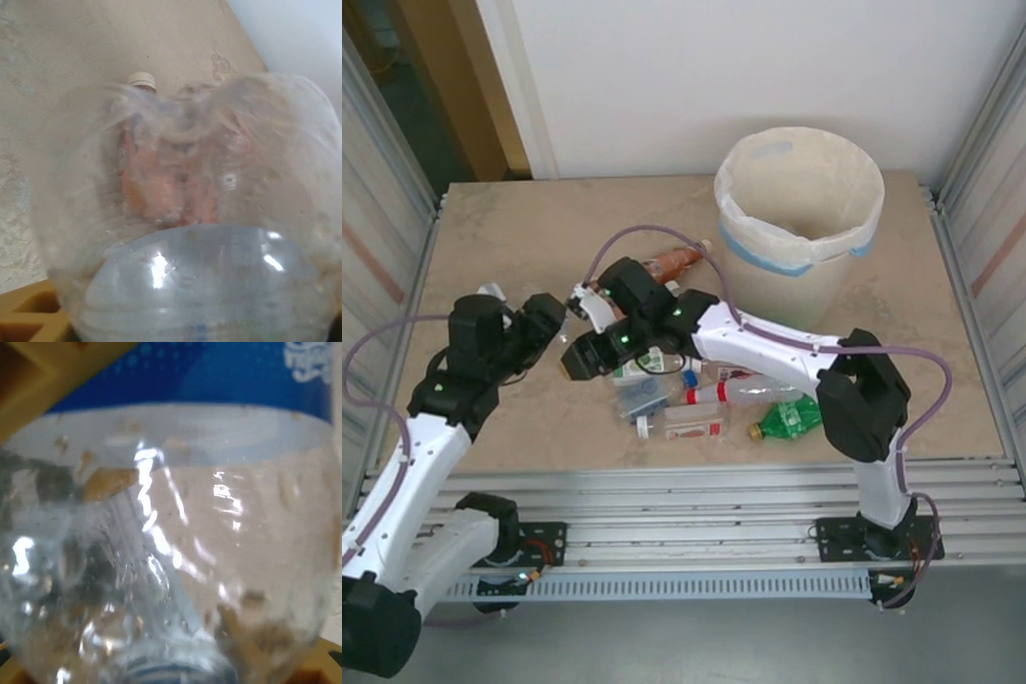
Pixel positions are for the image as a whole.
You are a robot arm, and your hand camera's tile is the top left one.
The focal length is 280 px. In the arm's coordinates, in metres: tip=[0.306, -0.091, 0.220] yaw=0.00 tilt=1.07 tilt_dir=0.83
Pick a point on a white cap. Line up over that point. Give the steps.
White cap: at (140, 79)
Where the gripper would land: (4, 250)
Gap right in the picture ≈ 0.091 m
Gap up in the picture ≈ 0.183 m
Picture right, in the arm's axes = (cos(yaw), sin(yaw)) = (cos(0.00), sin(0.00)) = (1.000, 0.000)
Picture up, in the arm's axes = (-sin(yaw), cos(yaw)) = (0.000, 1.000)
Move = gap right · picture right + gap up · picture up = 0.091 · (1.000, 0.000) + 0.183 · (0.000, 1.000) = (0.091, 0.183) m
New position = tip + move = (0.306, -0.091) + (0.091, 0.183) = (0.397, 0.092) m
Length of the move = √(0.091² + 0.183²) = 0.204 m
Lined up already (within 0.02 m)? 0.204 ≥ 0.02, so no
